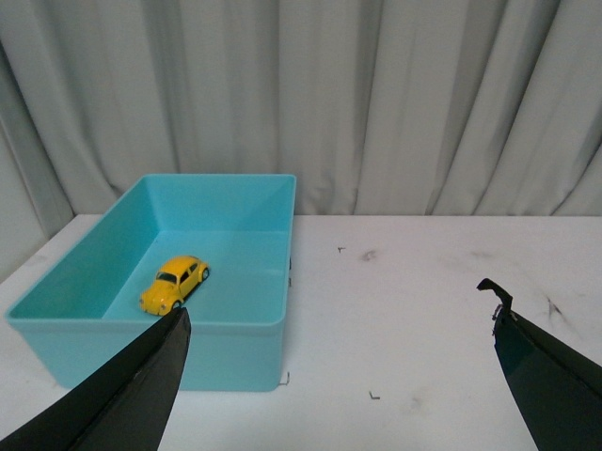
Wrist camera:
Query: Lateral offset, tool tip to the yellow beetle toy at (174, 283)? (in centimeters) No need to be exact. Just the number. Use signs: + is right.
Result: -16
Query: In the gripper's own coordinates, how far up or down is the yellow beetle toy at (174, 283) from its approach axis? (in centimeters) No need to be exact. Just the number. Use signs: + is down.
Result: 21
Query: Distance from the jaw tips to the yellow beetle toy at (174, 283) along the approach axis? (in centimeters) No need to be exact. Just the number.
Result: 28
